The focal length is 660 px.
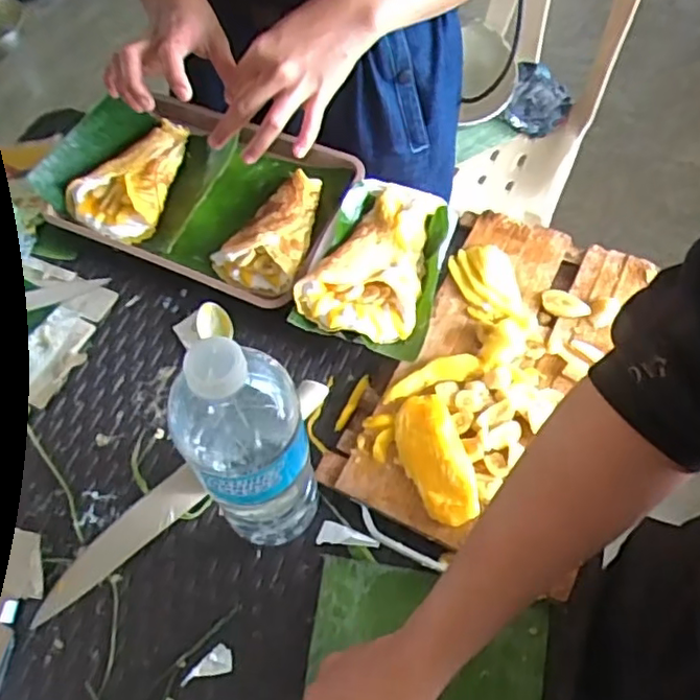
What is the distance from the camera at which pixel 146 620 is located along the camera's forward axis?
19.81 inches

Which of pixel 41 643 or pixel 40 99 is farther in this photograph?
pixel 40 99

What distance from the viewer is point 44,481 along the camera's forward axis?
1.832 feet

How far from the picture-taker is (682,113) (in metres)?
1.62

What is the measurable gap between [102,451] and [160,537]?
94 millimetres

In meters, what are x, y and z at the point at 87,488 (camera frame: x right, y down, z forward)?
(-0.222, 0.117, 0.555)

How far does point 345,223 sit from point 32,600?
0.43 meters

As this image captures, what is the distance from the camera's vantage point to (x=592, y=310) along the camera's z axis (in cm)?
60.4

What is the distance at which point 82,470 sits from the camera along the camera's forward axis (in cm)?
56.1

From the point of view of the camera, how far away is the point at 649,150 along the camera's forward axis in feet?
5.15

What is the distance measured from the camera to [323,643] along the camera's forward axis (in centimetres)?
49.9

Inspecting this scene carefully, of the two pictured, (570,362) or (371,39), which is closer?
(371,39)

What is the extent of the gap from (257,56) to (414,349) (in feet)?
0.90

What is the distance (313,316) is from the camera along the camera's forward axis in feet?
1.95

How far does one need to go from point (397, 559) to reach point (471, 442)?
113 millimetres

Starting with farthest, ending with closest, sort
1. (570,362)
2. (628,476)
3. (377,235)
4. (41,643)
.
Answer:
(377,235) > (570,362) > (41,643) > (628,476)

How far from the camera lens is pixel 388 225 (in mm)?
641

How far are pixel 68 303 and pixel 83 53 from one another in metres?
1.28

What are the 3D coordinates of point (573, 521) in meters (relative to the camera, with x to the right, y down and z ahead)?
(0.122, 0.094, 0.358)

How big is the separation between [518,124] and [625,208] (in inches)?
18.91

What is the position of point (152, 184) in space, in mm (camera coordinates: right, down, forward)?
(-200, -167, 664)

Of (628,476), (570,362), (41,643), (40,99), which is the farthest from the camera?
(40,99)

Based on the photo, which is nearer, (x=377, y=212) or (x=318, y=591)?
(x=318, y=591)
